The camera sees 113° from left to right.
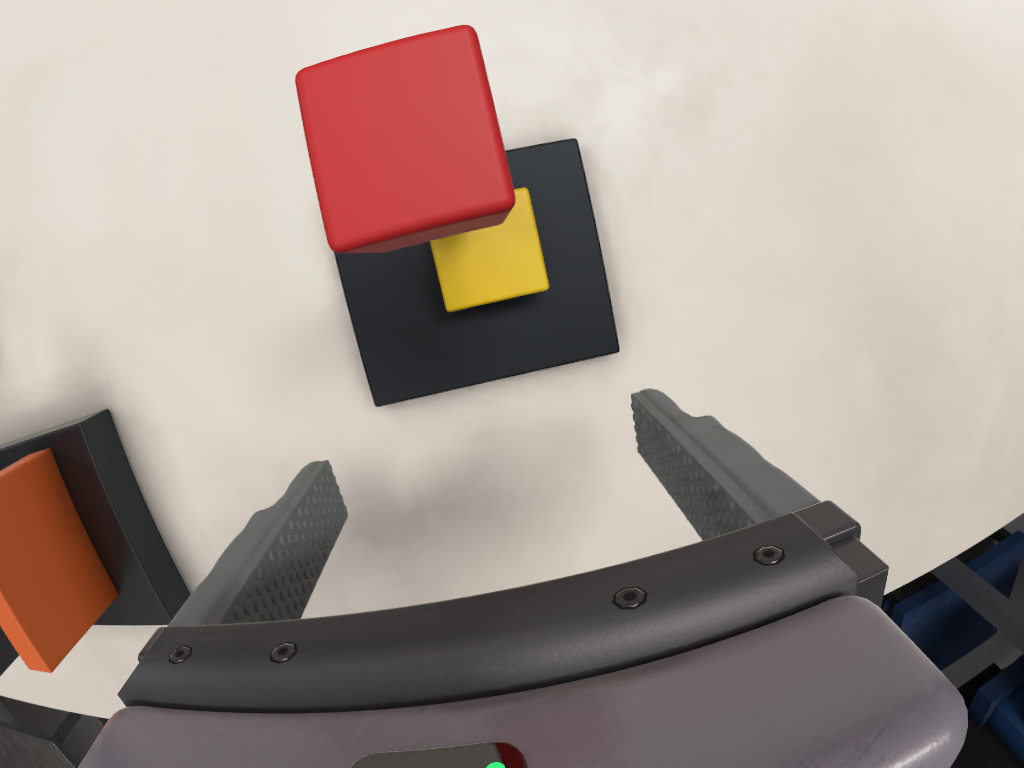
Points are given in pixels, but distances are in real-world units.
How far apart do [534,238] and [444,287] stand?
0.048 metres

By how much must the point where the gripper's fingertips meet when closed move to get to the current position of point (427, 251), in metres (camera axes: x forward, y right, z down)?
(0.079, -0.034, -0.096)

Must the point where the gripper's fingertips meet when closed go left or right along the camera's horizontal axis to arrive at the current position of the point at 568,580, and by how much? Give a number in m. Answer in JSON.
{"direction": "right", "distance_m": 0.018}

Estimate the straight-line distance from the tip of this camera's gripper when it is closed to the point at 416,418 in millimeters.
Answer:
126

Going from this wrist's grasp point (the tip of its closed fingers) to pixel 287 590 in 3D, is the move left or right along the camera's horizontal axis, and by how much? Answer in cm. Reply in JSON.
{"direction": "left", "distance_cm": 5.1}

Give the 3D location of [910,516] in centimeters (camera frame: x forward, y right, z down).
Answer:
(34.6, 34.5, 11.5)

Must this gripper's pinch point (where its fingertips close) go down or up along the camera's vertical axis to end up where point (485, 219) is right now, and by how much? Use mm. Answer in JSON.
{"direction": "up", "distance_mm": 54}

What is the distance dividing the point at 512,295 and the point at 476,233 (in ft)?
0.110

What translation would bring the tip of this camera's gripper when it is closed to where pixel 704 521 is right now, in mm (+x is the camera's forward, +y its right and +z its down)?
(-64, 58, 7)

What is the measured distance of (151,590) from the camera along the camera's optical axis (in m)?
0.286

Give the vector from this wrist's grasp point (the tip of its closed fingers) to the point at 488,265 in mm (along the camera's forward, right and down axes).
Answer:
(53, -1, -82)

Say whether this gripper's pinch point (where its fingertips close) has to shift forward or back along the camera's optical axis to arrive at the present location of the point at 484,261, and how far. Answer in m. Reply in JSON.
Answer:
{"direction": "forward", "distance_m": 0.053}

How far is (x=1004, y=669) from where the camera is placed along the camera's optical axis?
32.01 inches

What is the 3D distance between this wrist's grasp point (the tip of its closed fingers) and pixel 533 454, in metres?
0.129

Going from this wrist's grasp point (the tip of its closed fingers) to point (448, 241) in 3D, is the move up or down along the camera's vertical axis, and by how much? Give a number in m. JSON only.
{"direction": "up", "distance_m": 0.092}

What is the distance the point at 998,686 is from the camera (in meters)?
0.780

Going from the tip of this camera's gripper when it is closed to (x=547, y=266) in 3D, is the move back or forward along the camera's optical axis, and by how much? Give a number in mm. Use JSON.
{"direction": "forward", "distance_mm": 84}

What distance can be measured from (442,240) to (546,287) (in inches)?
2.10

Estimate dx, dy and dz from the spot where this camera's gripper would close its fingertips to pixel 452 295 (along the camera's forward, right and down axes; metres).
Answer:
(0.056, -0.018, -0.068)

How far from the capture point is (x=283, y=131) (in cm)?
25.4
